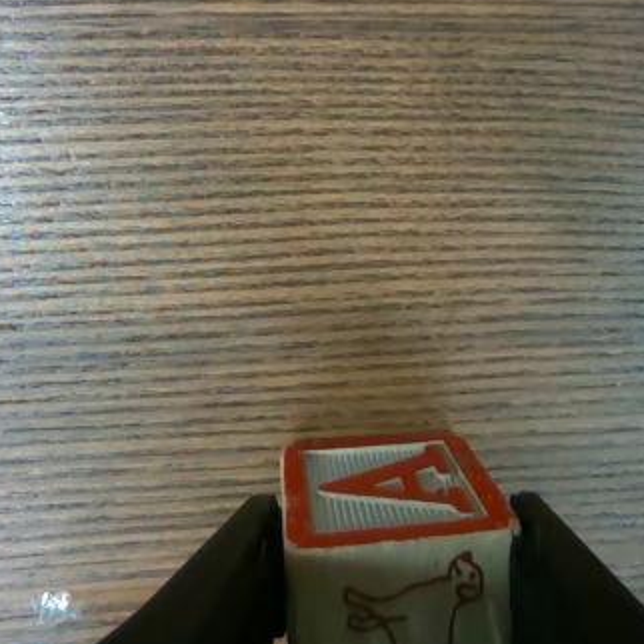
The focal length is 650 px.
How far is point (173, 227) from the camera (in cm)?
9.7
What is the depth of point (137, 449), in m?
0.104
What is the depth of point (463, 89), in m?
0.099
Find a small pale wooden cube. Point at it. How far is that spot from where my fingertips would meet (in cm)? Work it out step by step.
Where the fingertips would meet: at (392, 528), depth ≈ 9.5 cm
Small pale wooden cube: at (399, 515), depth ≈ 8.2 cm
Forward = object depth − fingertip depth = 8.2 − 9.5 = -1.3 cm
Right of the fingertips ≈ 0.1 cm
Down from the fingertips ≈ -0.7 cm
Straight-line distance = √(forward² + right² + down²) = √((-1.3)² + 0.1² + (-0.7)²) = 1.5 cm
